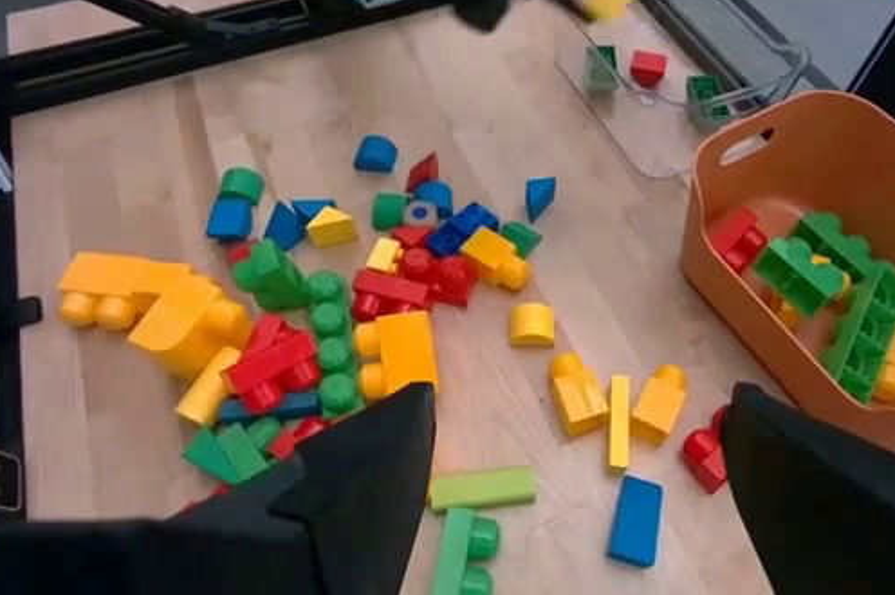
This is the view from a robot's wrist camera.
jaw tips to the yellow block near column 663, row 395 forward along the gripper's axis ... 29.5 centimeters
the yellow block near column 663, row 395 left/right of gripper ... right
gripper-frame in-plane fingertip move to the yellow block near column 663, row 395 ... right by 9.1 centimeters, then down by 16.7 centimeters
